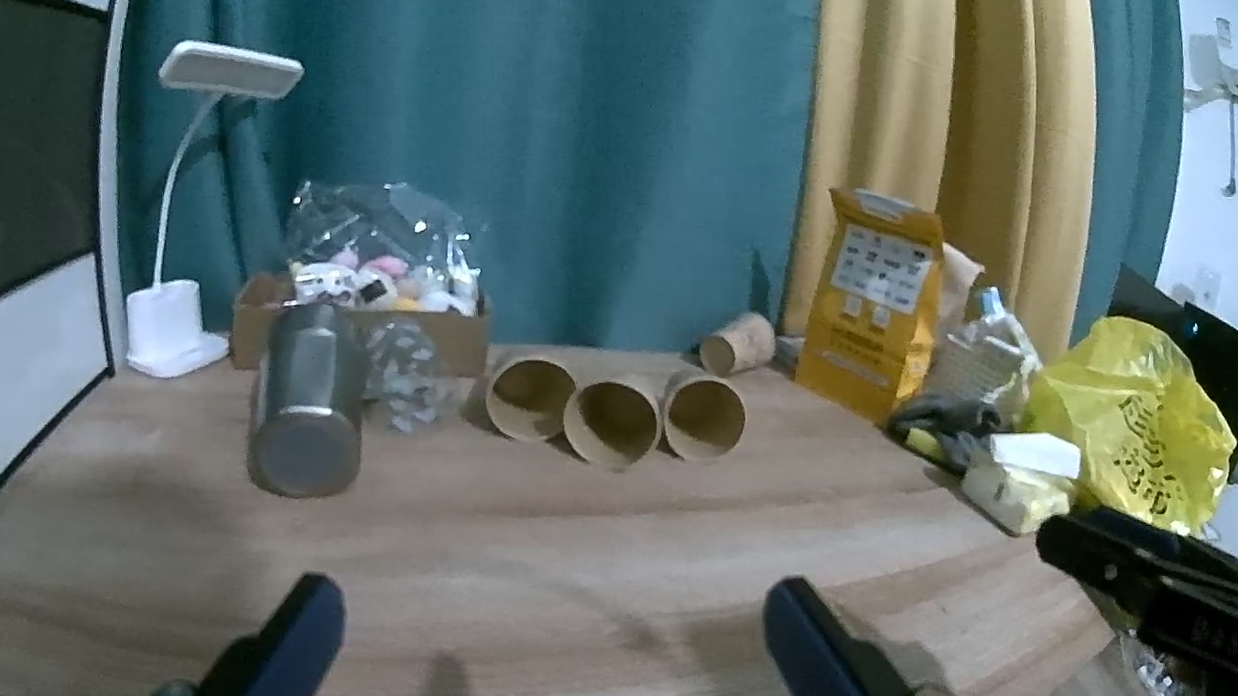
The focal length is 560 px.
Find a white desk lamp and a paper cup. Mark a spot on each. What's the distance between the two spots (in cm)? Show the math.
White desk lamp: at (163, 317), depth ≈ 46.4 cm
Paper cup: at (610, 420), depth ≈ 46.9 cm
Offset across the image ≈ 45.5 cm
Depth offset = 46.9 - 46.4 = 0.5 cm
Total distance = sqrt(offset across the image^2 + depth offset^2) = sqrt(45.5^2 + 0.5^2) = 45.5 cm
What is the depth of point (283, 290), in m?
0.483
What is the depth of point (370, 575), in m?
0.293
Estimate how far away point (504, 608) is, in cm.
28.8
